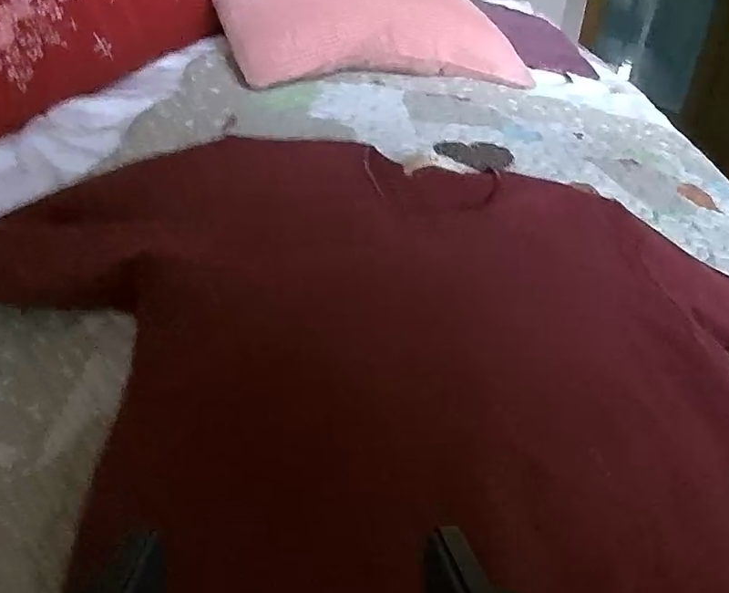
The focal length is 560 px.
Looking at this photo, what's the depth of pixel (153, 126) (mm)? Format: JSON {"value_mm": 485}
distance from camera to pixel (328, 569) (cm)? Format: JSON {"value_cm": 18.2}
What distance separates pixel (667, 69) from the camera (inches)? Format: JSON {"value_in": 109.7}
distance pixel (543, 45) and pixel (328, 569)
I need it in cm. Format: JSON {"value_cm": 97.1}
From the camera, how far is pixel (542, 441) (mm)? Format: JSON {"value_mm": 241}
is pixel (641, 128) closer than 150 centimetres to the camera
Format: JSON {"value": true}
